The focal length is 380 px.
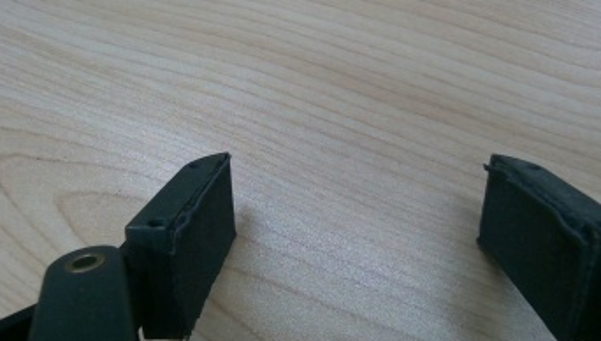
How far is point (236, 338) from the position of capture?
9.5 centimetres

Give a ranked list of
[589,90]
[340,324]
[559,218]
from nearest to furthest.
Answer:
[559,218] → [340,324] → [589,90]

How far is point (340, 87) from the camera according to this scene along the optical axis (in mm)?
128

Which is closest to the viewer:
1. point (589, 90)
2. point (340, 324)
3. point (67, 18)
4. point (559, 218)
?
point (559, 218)

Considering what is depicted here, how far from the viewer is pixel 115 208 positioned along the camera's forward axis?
0.113 metres

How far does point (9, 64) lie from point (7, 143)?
0.036 m

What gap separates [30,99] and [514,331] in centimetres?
16.2

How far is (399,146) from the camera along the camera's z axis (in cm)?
11.6

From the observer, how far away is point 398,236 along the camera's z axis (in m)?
0.103

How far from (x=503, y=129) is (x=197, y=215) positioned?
0.317ft

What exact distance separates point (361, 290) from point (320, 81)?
0.228 ft

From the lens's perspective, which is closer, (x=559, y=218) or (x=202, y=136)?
(x=559, y=218)

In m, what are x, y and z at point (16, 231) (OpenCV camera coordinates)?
(-0.078, 0.017, 0.111)

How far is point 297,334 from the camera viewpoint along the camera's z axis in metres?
0.094

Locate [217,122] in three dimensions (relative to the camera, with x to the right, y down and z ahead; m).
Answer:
(-0.027, -0.016, 0.125)

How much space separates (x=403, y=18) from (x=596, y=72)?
0.070 m

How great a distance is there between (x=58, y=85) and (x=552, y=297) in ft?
0.509

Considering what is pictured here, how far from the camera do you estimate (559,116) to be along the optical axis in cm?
11.7

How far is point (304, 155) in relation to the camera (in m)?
0.117

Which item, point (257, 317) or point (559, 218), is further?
point (257, 317)

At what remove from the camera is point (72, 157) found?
12.1 centimetres

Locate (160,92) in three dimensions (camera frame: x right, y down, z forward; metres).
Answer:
(-0.047, -0.027, 0.132)

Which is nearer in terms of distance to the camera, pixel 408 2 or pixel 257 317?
pixel 257 317
